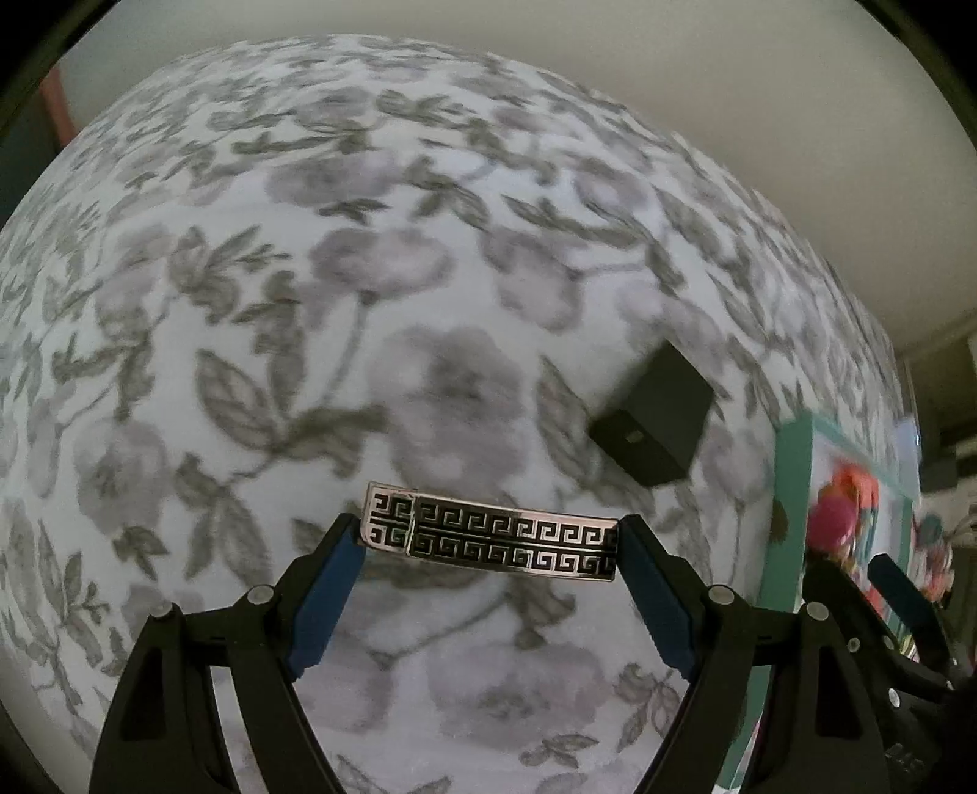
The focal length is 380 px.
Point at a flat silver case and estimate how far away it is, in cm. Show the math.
Pixel: (489, 538)
Edges: (484, 569), (494, 505)
Apparent size = sqrt((494 - 484)^2 + (569 - 505)^2) = 65 px
True size ≈ 1.9 cm
Distance from the camera = focal length * true size / apparent size = 380 * 1.9 / 65 = 11.1 cm
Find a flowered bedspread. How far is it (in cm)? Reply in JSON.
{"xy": [367, 306], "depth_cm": 15.4}
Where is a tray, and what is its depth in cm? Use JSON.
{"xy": [791, 489], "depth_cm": 16.0}
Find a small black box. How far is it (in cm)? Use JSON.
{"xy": [657, 422], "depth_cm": 13.5}
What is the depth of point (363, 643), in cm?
11.8
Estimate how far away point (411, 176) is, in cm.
17.4
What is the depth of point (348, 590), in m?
0.088
